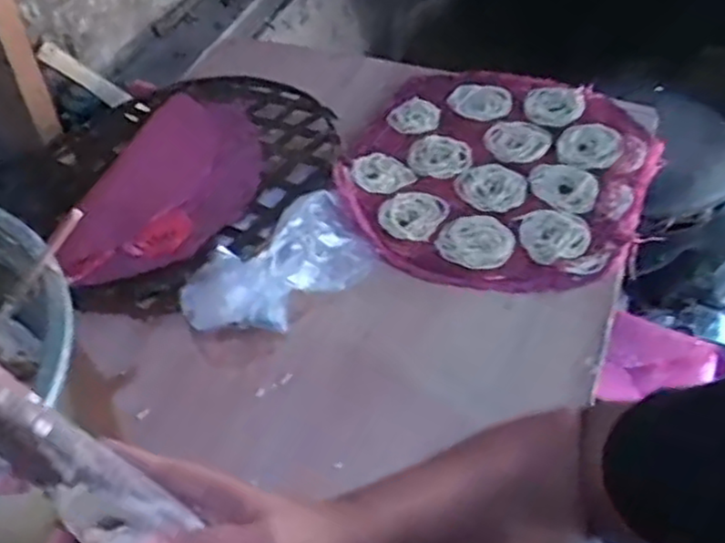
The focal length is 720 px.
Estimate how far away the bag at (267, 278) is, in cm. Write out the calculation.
Endpoints: (194, 328), (351, 221)
Physical size ≈ 18.8 cm
Size in pixels = sqrt((351 - 194)^2 + (328 - 221)^2) = 190 px
Depth = focal length * physical size / size in pixels = 720 * 18.8 / 190 = 71.2 cm
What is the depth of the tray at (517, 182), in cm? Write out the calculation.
Endpoints: (333, 170), (659, 170)
Physical size ≈ 38.1 cm
Size in pixels = 659 - 333 = 326 px
Depth = focal length * physical size / size in pixels = 720 * 38.1 / 326 = 84.1 cm
